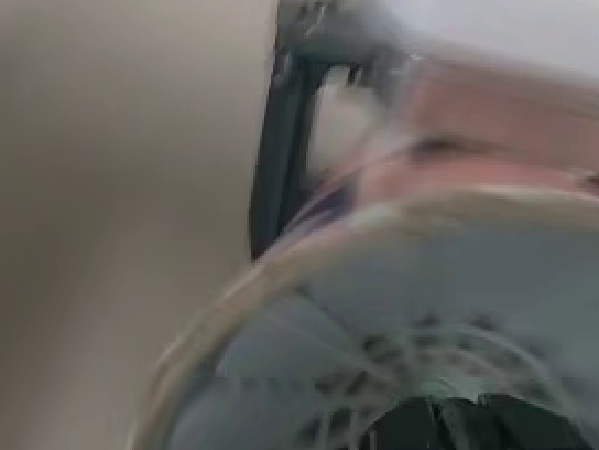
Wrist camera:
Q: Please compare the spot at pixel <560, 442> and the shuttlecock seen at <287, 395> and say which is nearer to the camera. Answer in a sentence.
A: Between the spot at pixel <560, 442> and the shuttlecock seen at <287, 395>, the lens is nearest to the spot at pixel <560, 442>.
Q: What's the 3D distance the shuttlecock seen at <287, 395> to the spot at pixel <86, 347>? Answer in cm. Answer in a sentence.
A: The shuttlecock seen at <287, 395> and the spot at pixel <86, 347> are 10.6 cm apart.
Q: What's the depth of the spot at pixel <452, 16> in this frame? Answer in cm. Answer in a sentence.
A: The z-distance from the camera to the spot at pixel <452, 16> is 10.7 cm.
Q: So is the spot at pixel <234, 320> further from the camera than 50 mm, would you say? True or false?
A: true
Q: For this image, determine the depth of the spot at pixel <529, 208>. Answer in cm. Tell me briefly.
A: The spot at pixel <529, 208> sits 9.0 cm from the camera.
